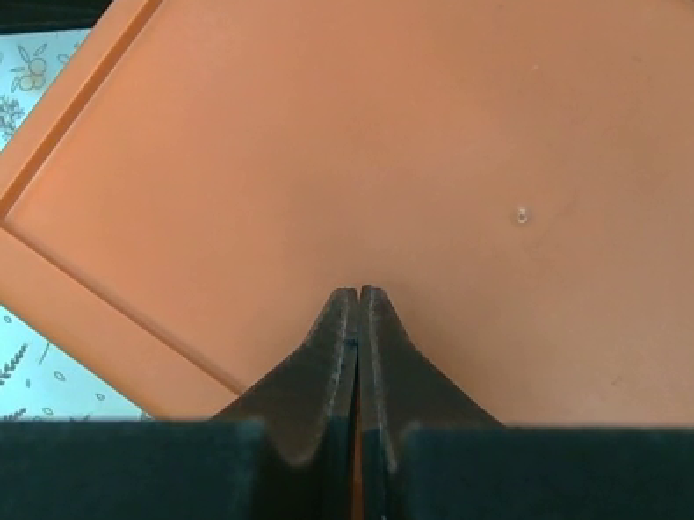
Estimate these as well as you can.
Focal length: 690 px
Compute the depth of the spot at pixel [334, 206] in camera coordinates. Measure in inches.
6.1 inches

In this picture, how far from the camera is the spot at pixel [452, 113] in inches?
6.1 inches

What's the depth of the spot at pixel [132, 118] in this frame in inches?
6.5 inches

